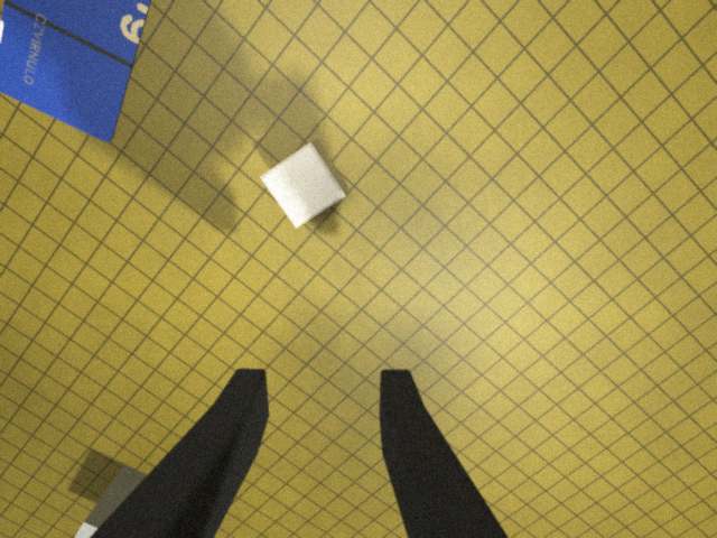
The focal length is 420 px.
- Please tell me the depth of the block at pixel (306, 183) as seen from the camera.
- 16.9 cm
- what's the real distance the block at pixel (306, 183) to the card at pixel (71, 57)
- 11.5 cm
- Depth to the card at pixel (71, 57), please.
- 17.8 cm
